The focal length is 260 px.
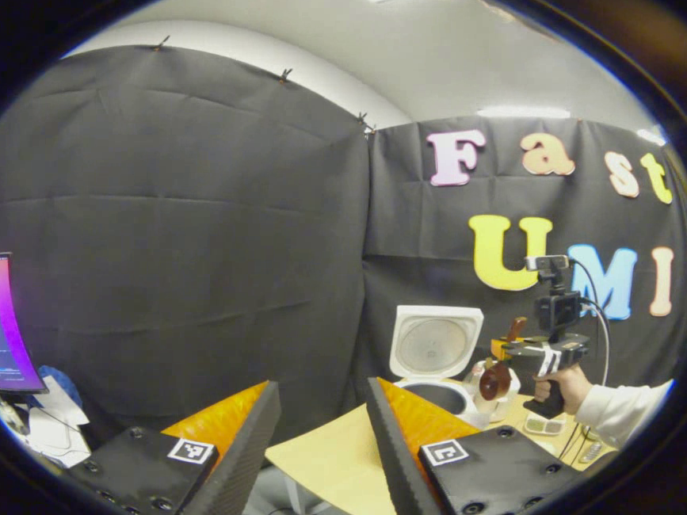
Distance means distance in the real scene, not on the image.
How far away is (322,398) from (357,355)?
34.3 cm

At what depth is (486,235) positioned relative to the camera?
0.964 m

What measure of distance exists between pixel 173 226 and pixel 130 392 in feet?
2.037

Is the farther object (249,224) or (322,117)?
(322,117)

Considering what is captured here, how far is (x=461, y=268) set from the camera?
1026 mm

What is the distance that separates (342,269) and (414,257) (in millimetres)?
349

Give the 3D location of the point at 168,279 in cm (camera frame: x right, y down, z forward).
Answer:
(-51.5, 6.6, 61.7)

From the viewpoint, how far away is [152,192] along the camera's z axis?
573mm

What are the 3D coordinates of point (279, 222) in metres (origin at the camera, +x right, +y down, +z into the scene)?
(-0.243, -0.155, 0.935)

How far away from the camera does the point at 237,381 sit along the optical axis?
767 mm

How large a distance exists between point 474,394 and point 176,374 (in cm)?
97.7

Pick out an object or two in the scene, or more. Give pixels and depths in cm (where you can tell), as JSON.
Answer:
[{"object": "ceiling light", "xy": [522, 111]}, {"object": "wooden spoon", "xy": [495, 379]}, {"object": "rice cooker", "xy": [439, 371], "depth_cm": 69.1}]

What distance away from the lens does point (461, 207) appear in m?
1.054

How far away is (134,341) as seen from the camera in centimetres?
51.1

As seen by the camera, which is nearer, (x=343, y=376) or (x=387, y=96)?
(x=343, y=376)

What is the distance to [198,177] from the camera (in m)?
0.686

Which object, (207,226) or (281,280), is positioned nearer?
(207,226)

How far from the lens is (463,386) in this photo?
68.0cm
